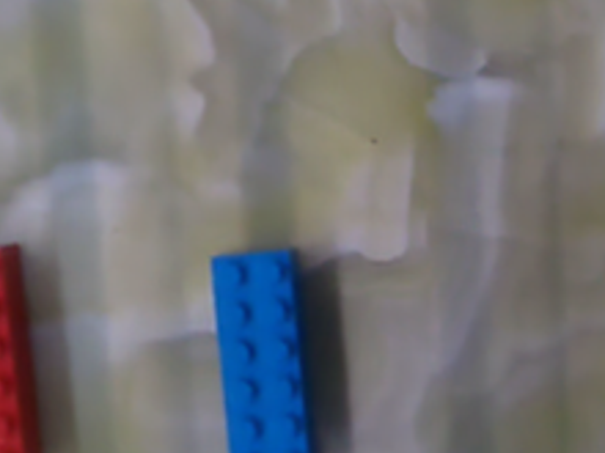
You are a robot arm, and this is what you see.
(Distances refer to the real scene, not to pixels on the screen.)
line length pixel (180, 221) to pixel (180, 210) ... 0.2 centimetres
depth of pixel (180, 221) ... 27.0 centimetres
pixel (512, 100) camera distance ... 25.8 centimetres
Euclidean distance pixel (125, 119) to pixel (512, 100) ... 8.1 centimetres
